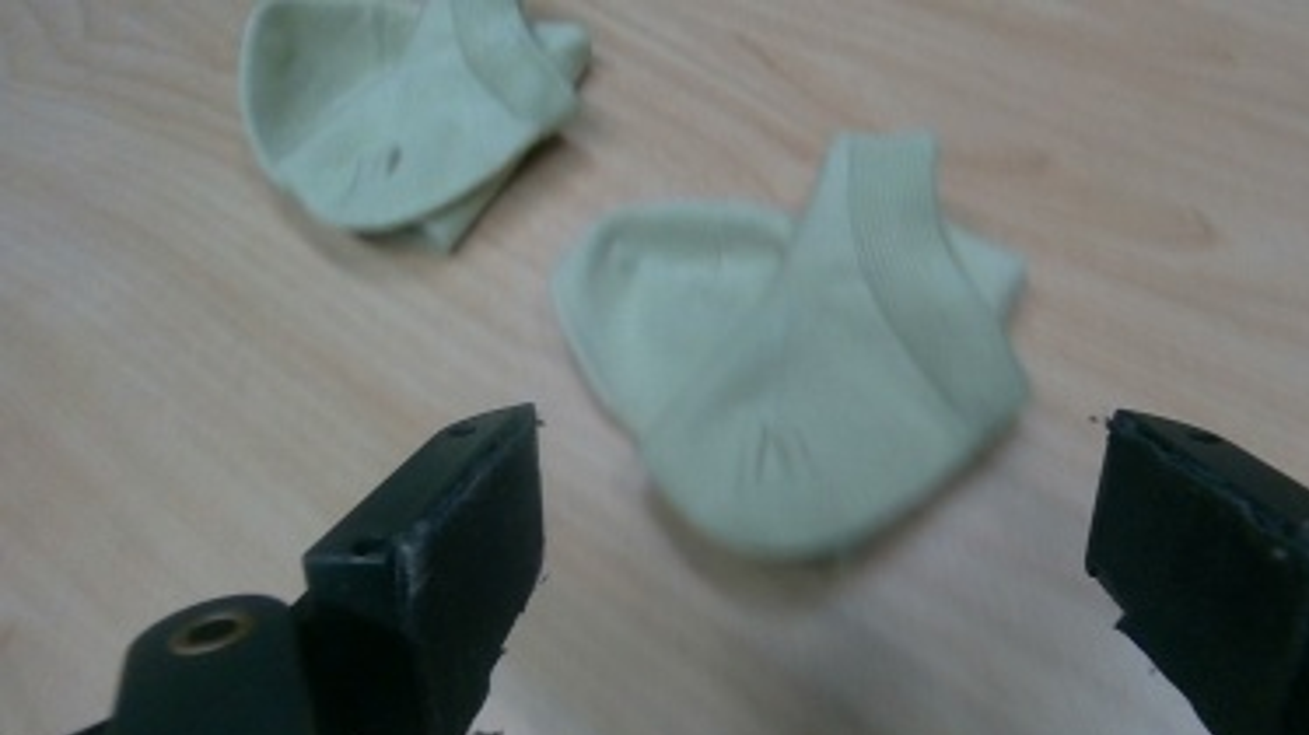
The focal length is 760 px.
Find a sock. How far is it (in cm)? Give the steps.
Pixel: (404, 96)
Edges: (246, 124), (558, 124)
Apparent size = 558 - 246 = 312 px
Actual size: about 8.2 cm
Depth = focal length * actual size / apparent size = 760 * 8.2 / 312 = 20.0 cm
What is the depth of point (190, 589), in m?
0.153
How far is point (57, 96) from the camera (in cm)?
23.5
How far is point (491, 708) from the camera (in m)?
0.137
